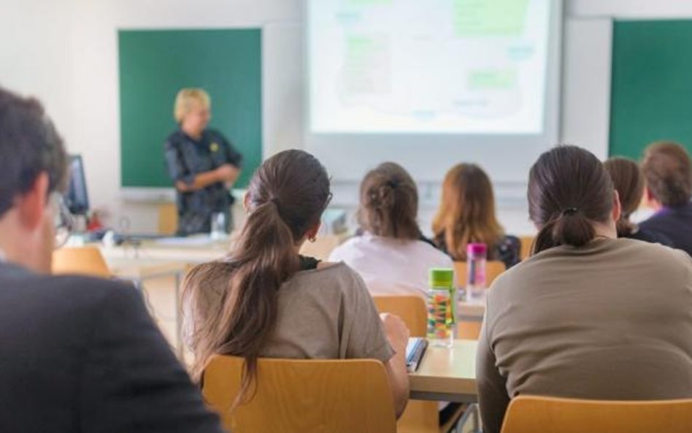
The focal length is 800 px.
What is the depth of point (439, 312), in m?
2.367
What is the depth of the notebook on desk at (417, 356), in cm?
218.9
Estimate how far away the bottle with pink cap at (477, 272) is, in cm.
312.9
